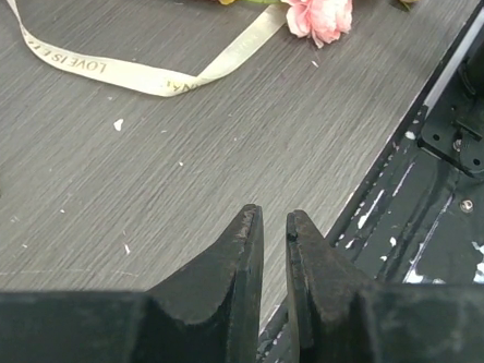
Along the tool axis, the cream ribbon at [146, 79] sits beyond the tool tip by 22.9 centimeters.
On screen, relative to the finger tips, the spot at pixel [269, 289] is lower.
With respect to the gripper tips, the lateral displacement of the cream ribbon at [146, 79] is 11.0 centimeters to the left.
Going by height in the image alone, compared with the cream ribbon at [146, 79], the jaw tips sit lower.
